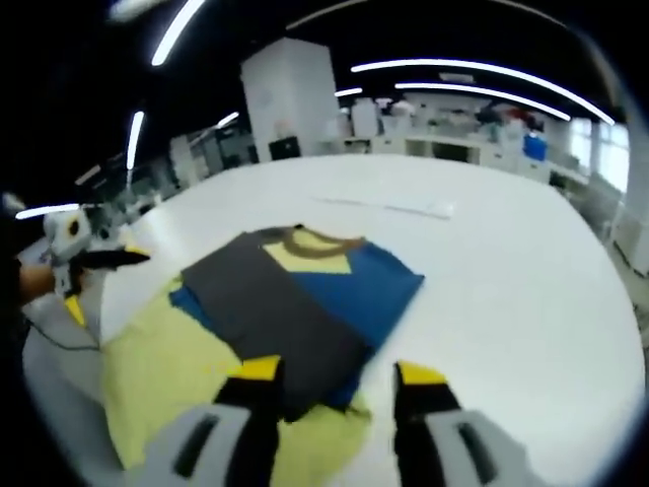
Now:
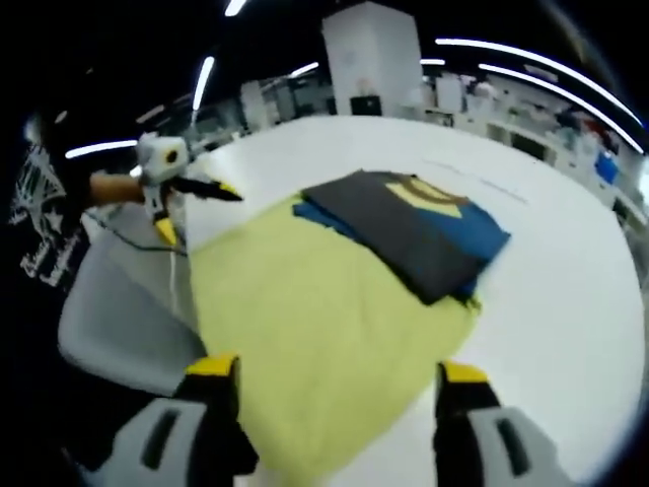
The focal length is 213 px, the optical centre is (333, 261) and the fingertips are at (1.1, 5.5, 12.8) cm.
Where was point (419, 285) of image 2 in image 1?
[280, 393]
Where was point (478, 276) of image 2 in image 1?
[364, 366]
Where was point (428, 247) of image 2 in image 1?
[297, 330]
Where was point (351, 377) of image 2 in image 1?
out of view
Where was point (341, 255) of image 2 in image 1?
[200, 357]
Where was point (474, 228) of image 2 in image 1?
[366, 283]
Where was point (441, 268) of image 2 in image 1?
[311, 361]
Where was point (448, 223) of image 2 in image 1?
[331, 286]
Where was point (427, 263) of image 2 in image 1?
[293, 356]
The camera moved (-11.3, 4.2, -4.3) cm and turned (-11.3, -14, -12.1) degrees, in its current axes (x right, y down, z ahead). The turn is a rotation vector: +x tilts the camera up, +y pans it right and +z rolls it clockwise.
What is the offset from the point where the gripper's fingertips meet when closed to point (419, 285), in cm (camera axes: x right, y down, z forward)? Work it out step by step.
Same point in image 1: (280, 393)
Lens distortion: too large to triangulate
Depth by eye ≈ 20.1 cm
Right of the camera ≈ 8.6 cm
Down from the camera ≈ 2.4 cm
From the fingertips = (right, down, depth) - fingertips = (8.6, 2.4, 20.1) - (1.1, 5.5, 12.8) = (7.5, -3.1, 7.3) cm
If I closed now, would that point be between the fingertips? no
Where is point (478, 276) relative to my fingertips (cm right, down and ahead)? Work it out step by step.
Same point in image 1: (364, 366)
Lens distortion: too large to triangulate
Depth by eye ≈ 19.4 cm
Right of the camera ≈ 15.7 cm
Down from the camera ≈ 1.6 cm
From the fingertips = (right, down, depth) - fingertips = (15.7, 1.6, 19.4) - (1.1, 5.5, 12.8) = (14.6, -3.9, 6.6) cm
If I closed now, would that point be between the fingertips? no
